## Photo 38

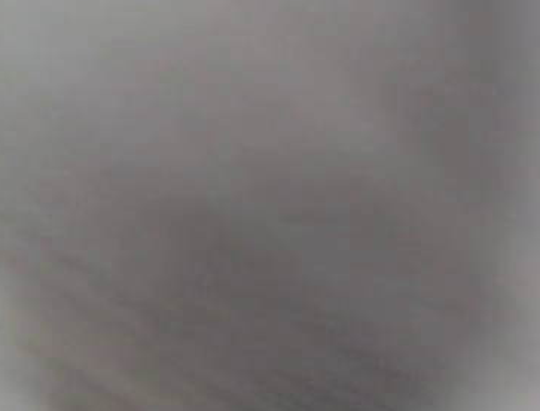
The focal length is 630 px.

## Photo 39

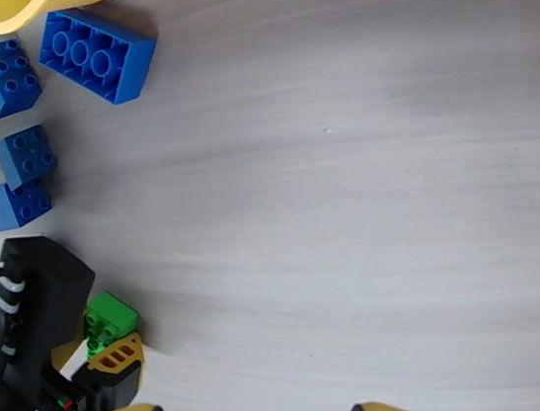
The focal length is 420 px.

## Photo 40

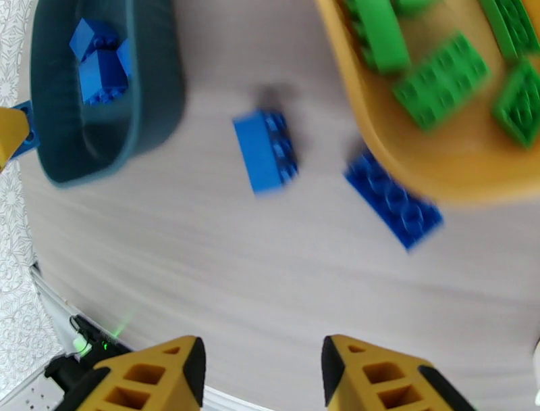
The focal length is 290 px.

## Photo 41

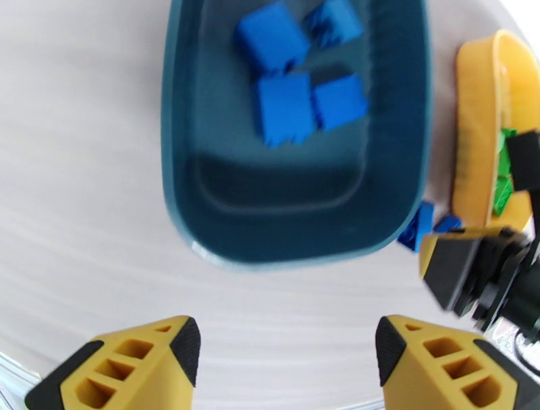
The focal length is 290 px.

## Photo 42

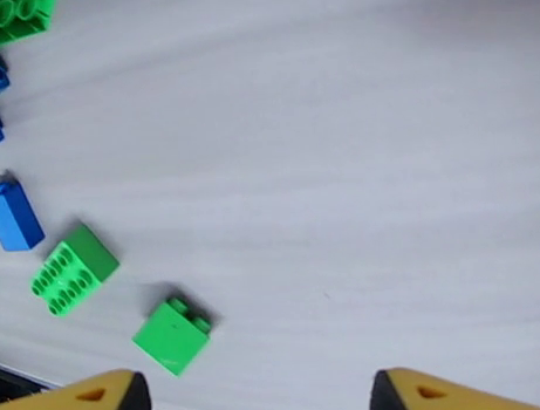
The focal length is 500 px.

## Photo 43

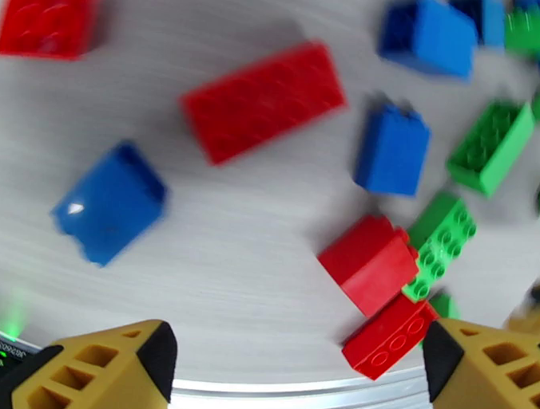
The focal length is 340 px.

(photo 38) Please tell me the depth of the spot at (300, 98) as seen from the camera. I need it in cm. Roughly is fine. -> Looks like 8 centimeters.
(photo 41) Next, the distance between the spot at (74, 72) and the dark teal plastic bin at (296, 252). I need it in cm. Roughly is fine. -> Best guess: 20 centimeters.
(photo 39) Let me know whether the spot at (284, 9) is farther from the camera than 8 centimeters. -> yep
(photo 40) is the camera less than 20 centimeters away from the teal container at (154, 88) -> yep
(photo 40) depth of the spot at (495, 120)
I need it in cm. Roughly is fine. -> 13 centimeters from the camera.
